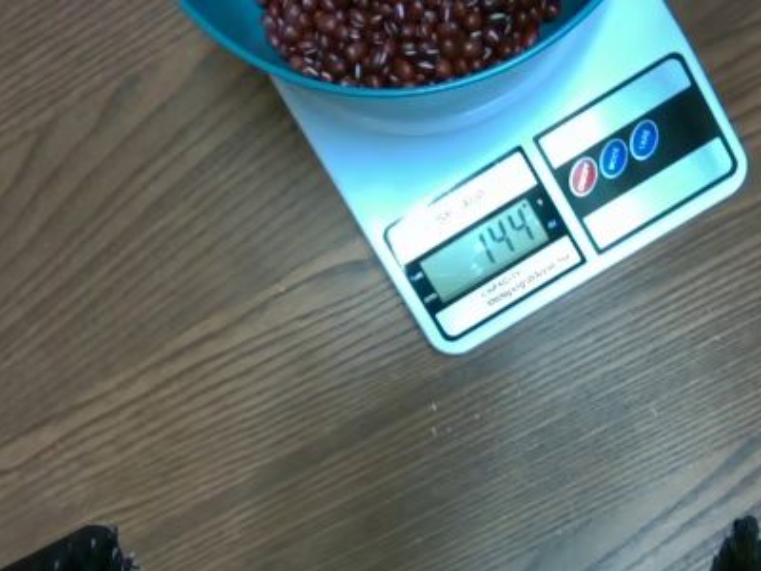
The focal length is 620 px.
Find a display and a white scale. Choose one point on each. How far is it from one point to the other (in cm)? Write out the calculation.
Display: pixel (489, 248), depth ≈ 25.9 cm
White scale: pixel (503, 202), depth ≈ 25.6 cm
Gap across the image ≈ 1.9 cm
Depth gap = 25.9 - 25.6 = 0.3 cm
Distance = √(gap across the image² + depth gap²) = √(1.9² + 0.3²) = 1.9 cm
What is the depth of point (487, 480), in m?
0.281
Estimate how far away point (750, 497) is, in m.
0.273
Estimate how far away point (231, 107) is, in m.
0.282
